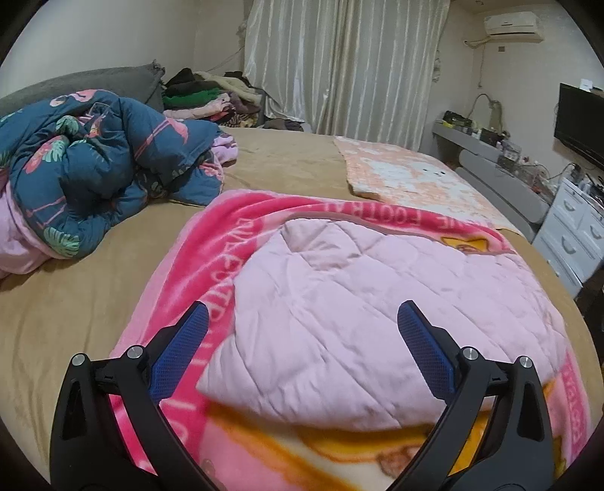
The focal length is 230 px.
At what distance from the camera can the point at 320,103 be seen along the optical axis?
84.31 inches

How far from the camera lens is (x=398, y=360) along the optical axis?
6.95 inches

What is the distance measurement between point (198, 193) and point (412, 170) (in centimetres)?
95.6

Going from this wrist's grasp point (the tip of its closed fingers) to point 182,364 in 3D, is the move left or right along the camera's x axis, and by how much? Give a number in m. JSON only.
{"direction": "left", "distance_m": 0.050}

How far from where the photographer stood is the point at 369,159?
1.08 metres

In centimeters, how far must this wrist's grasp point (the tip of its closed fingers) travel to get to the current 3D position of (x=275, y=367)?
8.7

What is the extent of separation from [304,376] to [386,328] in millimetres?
92

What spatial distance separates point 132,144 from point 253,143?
74.6 centimetres

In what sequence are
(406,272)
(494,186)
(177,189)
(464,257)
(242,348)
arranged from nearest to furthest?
(242,348) → (406,272) → (464,257) → (177,189) → (494,186)

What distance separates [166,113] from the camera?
1.43 meters

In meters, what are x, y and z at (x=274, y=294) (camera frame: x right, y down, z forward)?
(-0.028, 0.056, 0.233)

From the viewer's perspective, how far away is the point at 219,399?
17.0 centimetres

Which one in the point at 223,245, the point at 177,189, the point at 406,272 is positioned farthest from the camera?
the point at 177,189

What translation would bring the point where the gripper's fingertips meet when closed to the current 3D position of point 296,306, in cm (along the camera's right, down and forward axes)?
(-0.5, 3.2, 9.6)

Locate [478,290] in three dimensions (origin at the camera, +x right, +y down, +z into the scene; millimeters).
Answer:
(244, 69, 248)

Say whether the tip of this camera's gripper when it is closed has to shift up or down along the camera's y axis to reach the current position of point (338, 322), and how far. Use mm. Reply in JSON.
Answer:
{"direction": "down", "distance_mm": 45}

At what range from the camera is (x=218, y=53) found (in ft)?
5.99

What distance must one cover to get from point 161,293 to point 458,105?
327.5 centimetres

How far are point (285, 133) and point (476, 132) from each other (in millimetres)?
2125

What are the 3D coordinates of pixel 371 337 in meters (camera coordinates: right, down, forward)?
(0.066, 0.091, 0.199)

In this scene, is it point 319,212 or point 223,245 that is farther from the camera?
point 319,212

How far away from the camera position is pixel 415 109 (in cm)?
212.6

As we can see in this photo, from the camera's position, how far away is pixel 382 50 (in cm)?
176.0

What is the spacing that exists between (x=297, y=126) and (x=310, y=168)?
1539 mm

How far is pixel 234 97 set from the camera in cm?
167.9

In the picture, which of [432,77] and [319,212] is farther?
[432,77]

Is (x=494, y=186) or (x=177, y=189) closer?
(x=177, y=189)
